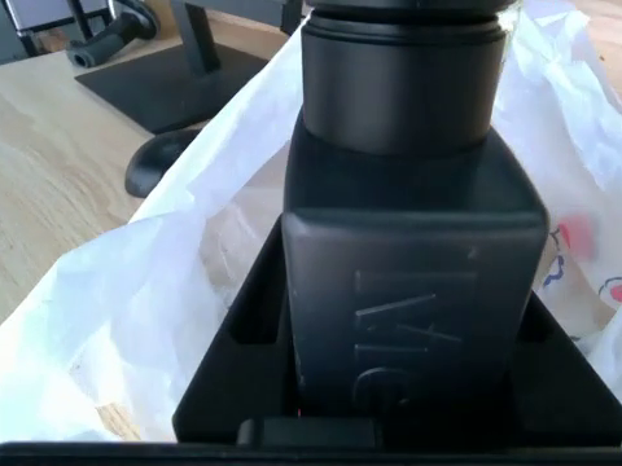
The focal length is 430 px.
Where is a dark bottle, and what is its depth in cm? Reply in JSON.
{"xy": [415, 220], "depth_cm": 5.5}
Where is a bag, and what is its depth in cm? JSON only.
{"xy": [101, 342], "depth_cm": 16.0}
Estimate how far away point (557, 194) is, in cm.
24.2
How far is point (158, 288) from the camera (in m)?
0.196
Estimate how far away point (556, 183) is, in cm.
24.0
